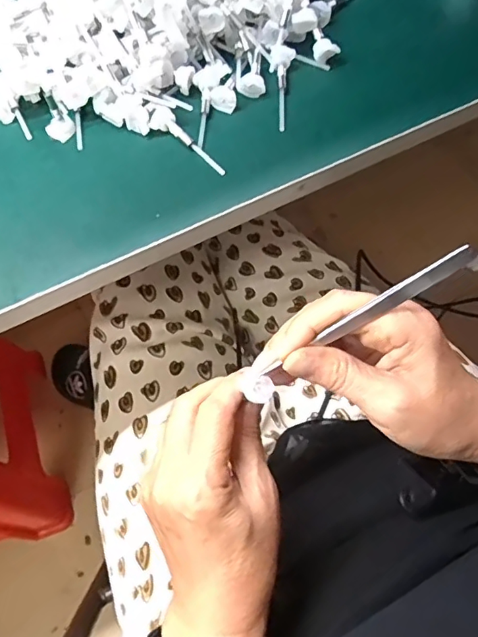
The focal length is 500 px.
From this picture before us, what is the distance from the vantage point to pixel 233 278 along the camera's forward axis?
0.540m

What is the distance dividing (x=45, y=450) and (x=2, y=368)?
16.3 centimetres

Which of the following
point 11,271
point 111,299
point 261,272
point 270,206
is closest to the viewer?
point 11,271

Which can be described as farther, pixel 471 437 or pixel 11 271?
pixel 11 271

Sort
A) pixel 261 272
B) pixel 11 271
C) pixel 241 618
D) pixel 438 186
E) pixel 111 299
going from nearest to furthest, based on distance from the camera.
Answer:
pixel 241 618 → pixel 11 271 → pixel 111 299 → pixel 261 272 → pixel 438 186

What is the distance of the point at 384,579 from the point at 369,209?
92.2 cm

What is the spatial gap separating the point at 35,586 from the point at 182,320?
654 mm

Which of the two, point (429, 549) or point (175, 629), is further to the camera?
point (429, 549)

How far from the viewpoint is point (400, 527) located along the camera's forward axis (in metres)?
0.324

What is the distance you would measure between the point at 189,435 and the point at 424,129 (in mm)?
259

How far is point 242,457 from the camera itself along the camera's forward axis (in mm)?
284

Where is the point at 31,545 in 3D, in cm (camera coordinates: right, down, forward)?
(-35.2, 38.2, 88.0)

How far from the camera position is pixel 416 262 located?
3.627 ft

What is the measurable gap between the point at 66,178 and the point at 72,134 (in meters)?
0.040

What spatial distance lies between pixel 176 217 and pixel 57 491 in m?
0.731

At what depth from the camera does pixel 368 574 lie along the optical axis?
319 millimetres

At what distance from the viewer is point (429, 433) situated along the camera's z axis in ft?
0.856

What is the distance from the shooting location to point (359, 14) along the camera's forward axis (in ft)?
1.266

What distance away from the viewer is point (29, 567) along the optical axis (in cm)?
87.3

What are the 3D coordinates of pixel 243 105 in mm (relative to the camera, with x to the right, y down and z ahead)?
(3, -155, 353)

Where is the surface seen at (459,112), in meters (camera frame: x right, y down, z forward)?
(0.158, -0.147, 0.348)

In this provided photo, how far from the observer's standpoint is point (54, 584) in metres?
0.867
